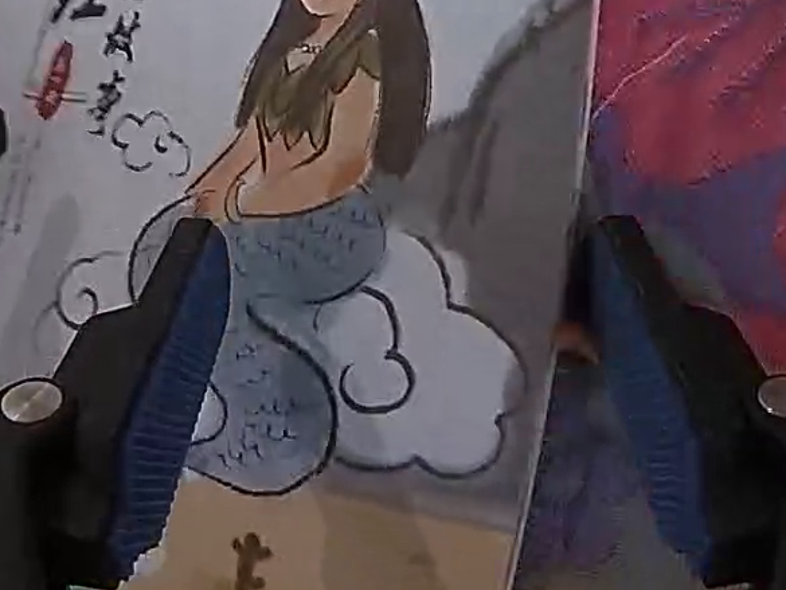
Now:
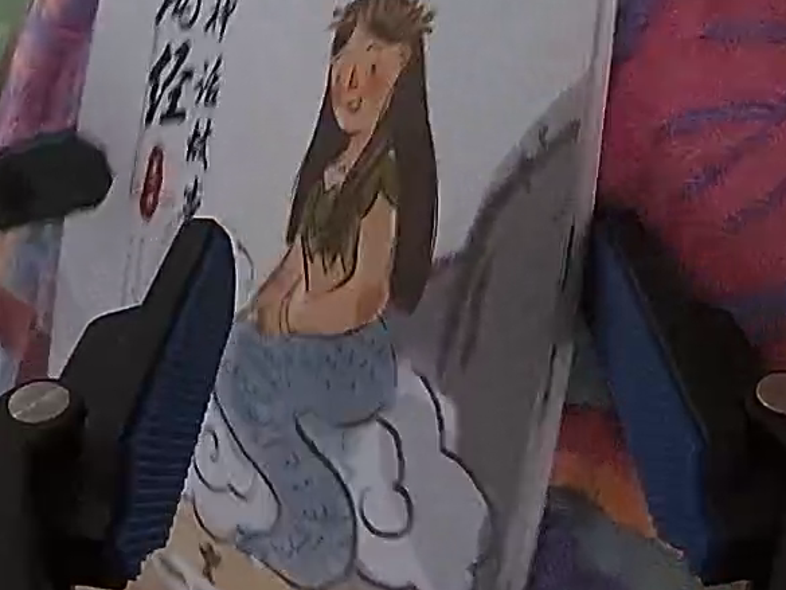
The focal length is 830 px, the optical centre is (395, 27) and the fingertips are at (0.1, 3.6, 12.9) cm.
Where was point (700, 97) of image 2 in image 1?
out of view
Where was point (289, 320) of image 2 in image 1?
[238, 204]
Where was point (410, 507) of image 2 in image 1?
[410, 373]
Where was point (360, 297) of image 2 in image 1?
[335, 170]
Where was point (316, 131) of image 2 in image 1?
[277, 16]
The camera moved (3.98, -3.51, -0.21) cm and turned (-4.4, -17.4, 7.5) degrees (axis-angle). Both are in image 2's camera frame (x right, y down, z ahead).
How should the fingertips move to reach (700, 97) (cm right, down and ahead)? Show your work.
Match in image 1: out of view, so can't triangulate
Depth by eye ≈ 11.5 cm
Right of the camera ≈ 4.4 cm
Down from the camera ≈ 1.0 cm
Offset = (right, down, depth) - fingertips = (4.4, 1.0, 11.5) - (0.1, 3.6, 12.9) = (4.3, -2.6, -1.4) cm
Between the fingers? no
